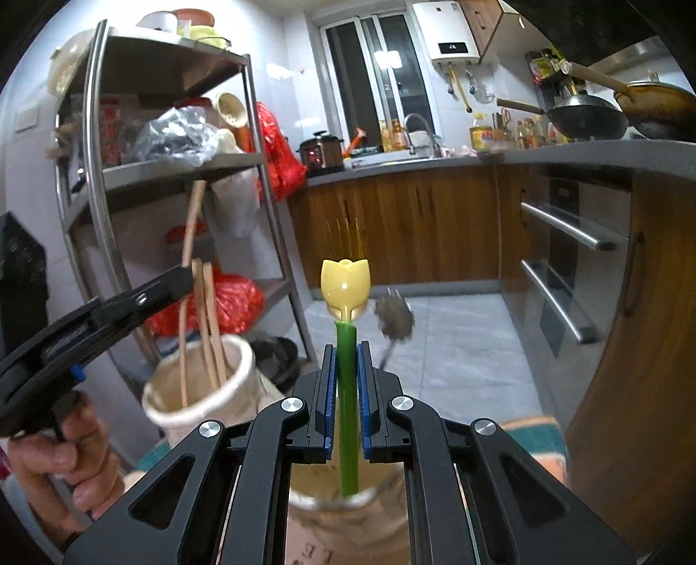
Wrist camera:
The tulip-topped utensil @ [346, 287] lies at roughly 5.2 in from the camera.
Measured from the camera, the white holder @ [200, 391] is 6.4 in away.
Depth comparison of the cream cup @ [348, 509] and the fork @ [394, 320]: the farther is the fork.
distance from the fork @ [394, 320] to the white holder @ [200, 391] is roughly 5.7 in
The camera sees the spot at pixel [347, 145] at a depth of 76.6 in.
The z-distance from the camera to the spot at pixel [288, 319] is 61.2 in.
